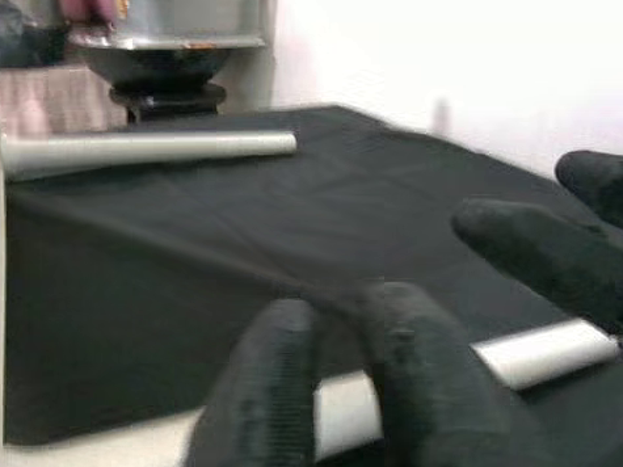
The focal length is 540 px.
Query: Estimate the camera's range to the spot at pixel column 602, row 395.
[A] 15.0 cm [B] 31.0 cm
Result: B
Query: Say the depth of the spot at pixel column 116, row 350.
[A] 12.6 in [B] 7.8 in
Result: A
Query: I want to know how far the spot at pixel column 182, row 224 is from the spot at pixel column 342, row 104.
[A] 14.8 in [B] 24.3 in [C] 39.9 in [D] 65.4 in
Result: B
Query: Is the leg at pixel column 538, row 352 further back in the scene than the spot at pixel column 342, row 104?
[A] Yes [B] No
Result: B
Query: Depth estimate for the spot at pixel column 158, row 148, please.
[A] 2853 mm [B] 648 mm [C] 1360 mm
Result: B
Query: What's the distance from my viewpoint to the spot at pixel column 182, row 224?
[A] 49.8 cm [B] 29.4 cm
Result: A
